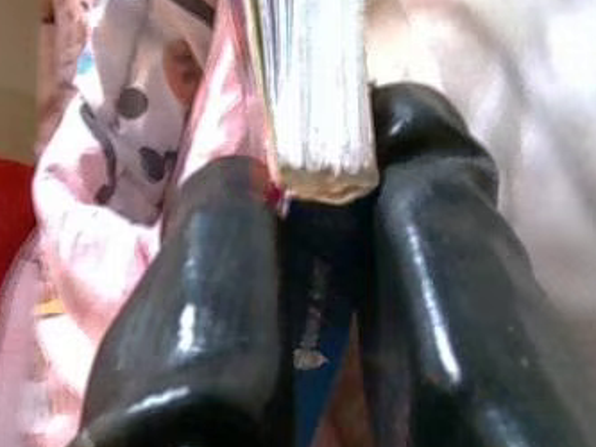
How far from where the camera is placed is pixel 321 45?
0.082m

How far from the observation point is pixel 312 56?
0.082 meters

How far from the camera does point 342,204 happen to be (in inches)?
3.00

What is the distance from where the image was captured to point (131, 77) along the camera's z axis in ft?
1.248

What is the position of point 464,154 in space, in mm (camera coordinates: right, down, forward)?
(19, -8, 83)

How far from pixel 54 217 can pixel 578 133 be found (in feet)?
0.966

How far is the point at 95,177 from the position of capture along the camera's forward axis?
1.298 feet

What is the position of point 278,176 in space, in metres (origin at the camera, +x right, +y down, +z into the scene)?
(-0.002, -0.005, 0.076)

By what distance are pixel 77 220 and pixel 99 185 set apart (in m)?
0.025

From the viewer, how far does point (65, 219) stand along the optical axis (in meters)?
0.383

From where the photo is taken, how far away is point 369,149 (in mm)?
77

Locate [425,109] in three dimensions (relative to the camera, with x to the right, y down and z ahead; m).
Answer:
(0.015, -0.013, 0.085)

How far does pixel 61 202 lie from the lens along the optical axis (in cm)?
39.3

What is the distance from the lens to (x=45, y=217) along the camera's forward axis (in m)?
0.392
